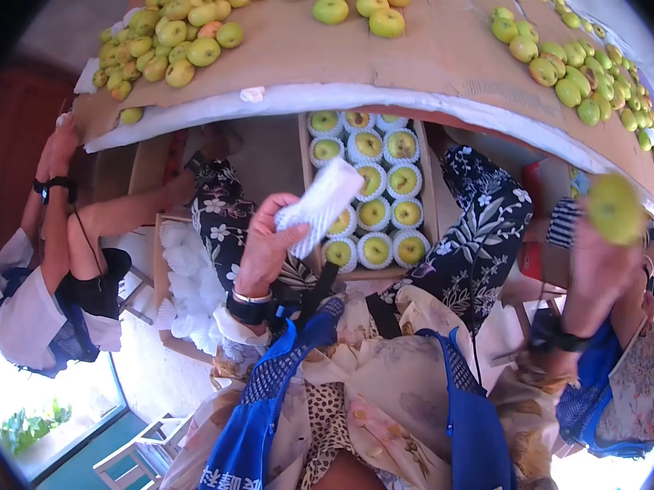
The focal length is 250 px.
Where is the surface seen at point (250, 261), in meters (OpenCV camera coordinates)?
(-0.095, 0.020, 0.300)

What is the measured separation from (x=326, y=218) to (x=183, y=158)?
0.82 meters

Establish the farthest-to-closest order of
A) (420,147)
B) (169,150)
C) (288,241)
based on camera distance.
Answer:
(169,150), (420,147), (288,241)

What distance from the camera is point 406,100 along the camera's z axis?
320mm

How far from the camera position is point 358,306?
0.38m

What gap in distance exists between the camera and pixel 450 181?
1.767ft

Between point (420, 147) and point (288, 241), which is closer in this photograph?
point (288, 241)

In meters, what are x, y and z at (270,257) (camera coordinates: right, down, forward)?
(-0.070, 0.015, 0.301)

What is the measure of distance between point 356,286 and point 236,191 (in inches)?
17.64

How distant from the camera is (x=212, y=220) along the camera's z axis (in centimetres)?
46.0

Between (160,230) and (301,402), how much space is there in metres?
0.58

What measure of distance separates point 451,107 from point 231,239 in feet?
1.47

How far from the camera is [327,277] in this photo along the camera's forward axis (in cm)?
51.3

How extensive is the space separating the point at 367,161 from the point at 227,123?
0.57 m

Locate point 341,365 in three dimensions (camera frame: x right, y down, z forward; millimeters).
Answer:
(14, 124, 239)

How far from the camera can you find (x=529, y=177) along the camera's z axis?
608 millimetres

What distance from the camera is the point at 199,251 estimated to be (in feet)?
2.05

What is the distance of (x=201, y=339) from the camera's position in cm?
55.9

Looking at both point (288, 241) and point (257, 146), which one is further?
point (257, 146)

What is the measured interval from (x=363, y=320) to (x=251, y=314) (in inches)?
6.01

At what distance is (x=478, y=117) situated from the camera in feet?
1.02

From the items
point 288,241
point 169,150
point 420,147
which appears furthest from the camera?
point 169,150

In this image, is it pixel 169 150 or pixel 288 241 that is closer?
pixel 288 241
